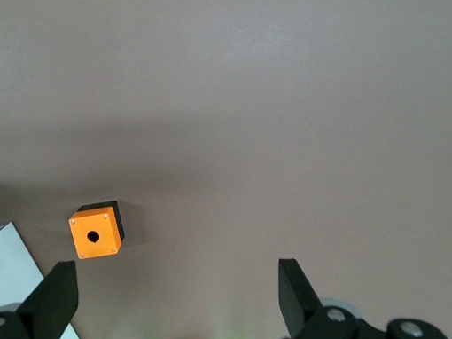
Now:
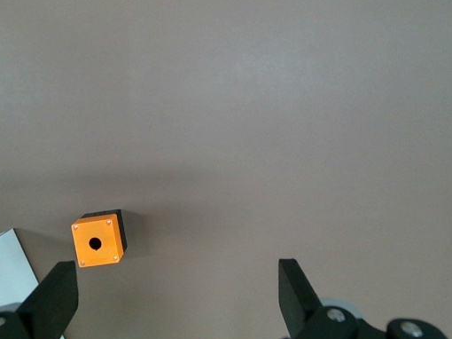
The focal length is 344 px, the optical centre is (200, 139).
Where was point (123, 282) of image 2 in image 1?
[123, 269]
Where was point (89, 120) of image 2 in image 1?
[80, 113]
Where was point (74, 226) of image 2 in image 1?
[71, 221]
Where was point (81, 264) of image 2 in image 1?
[80, 256]
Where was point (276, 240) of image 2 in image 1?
[271, 226]
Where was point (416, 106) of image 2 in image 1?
[412, 92]
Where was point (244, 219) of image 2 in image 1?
[239, 207]
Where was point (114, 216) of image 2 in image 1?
[111, 209]
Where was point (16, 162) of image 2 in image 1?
[9, 157]
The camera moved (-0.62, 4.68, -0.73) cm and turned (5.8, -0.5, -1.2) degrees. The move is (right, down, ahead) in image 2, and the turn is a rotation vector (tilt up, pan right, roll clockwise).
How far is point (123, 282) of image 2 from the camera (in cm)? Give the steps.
In image 1: (123, 269)
Lens distortion: small
Without the rotation = (123, 269) rotated by (-5.8, 0.5, 1.2) degrees = (120, 308)
Disparity in y = 308 - 282 = 26 px
Pixels from centre = 308 - 139 = 169 px
Depth = (focal length · move down - pixels from centre · move ahead) / disparity = (344 · 4.68 - 169 · (-0.73)) / 26 = (1609.92 - (-123.37)) / 26 = 1733.29 / 26 = 66.7 cm
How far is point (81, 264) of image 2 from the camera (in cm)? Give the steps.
In image 1: (80, 256)
Lens distortion: small
Without the rotation = (80, 256) rotated by (-5.8, 0.5, 1.2) degrees = (76, 293)
Disparity in y = 293 - 264 = 29 px
Pixels from centre = 293 - 139 = 154 px
Depth = (focal length · move down - pixels from centre · move ahead) / disparity = (344 · 4.68 - 154 · (-0.73)) / 29 = (1609.92 - (-112.42)) / 29 = 1722.34 / 29 = 59.4 cm
